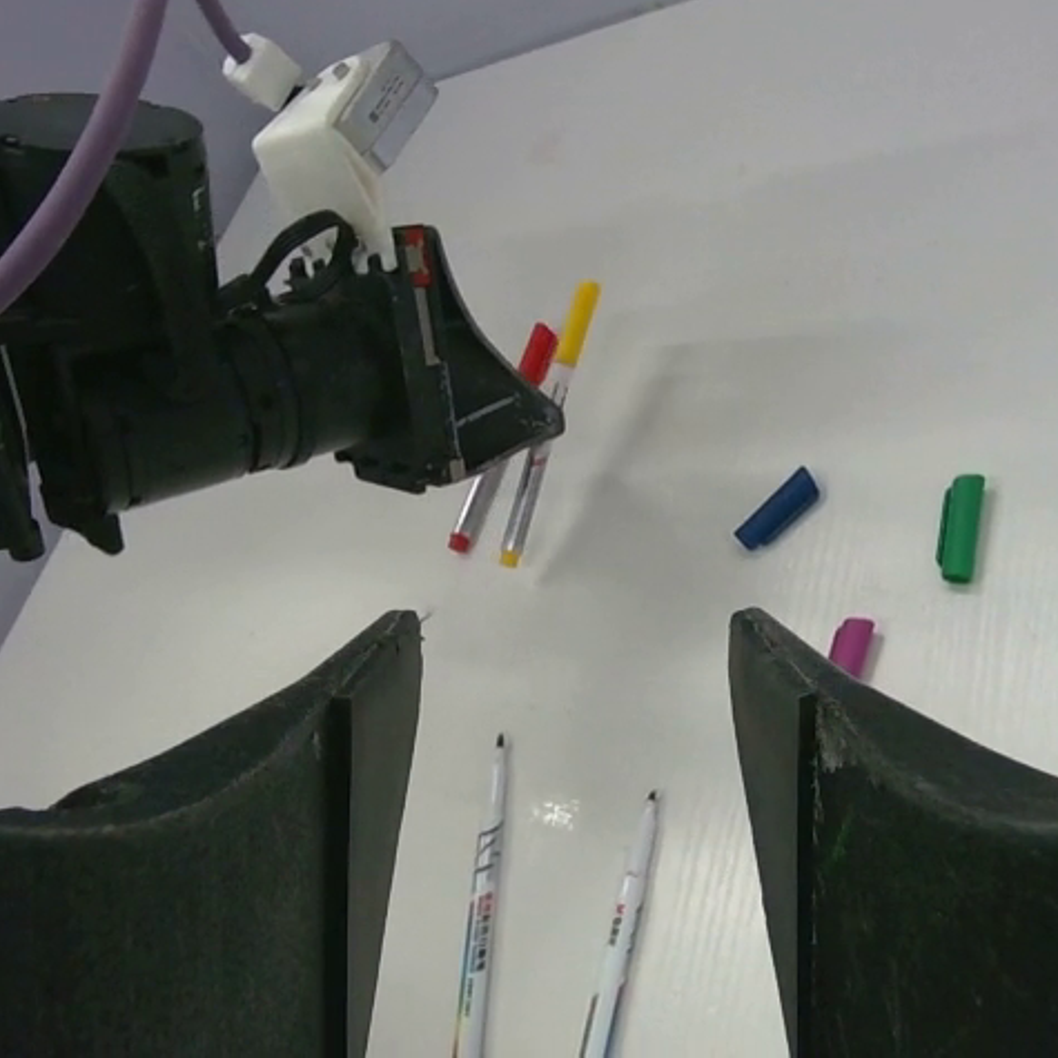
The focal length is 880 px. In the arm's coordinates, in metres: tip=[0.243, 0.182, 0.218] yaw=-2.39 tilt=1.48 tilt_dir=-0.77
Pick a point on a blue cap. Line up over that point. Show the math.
Blue cap: pixel (796, 495)
Where the gripper would land: (884, 860)
Error right in the image ≈ -0.006 m
Error up in the image ≈ 0.146 m
Image right, in the arm's axes = (cos(yaw), sin(yaw)) = (cos(-2.39), sin(-2.39)) = (-0.731, -0.683)
Image up, in the arm's axes = (-sin(yaw), cos(yaw)) = (0.683, -0.731)
Move = error right × image right + error up × image up = -0.006 × (-0.731, -0.683) + 0.146 × (0.683, -0.731) = (0.104, -0.103) m
Goal = tip + move = (0.243, 0.182) + (0.104, -0.103) = (0.347, 0.079) m
Distance to move = √(0.104² + (-0.103)²) = 0.146 m
Lined up before the move (within 0.02 m)? 0.146 ≥ 0.02, so no
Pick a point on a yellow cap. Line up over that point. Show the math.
Yellow cap: pixel (562, 350)
Where the gripper would land: (884, 860)
Error right in the image ≈ -0.116 m
Error up in the image ≈ 0.279 m
Image right, in the arm's axes = (cos(yaw), sin(yaw)) = (cos(-2.39), sin(-2.39)) = (-0.731, -0.683)
Image up, in the arm's axes = (-sin(yaw), cos(yaw)) = (0.683, -0.731)
Move = error right × image right + error up × image up = -0.116 × (-0.731, -0.683) + 0.279 × (0.683, -0.731) = (0.275, -0.125) m
Goal = tip + move = (0.243, 0.182) + (0.275, -0.125) = (0.518, 0.057) m
Distance to move = √(0.275² + (-0.125)²) = 0.302 m
Lined up before the move (within 0.02 m)? 0.302 ≥ 0.02, so no
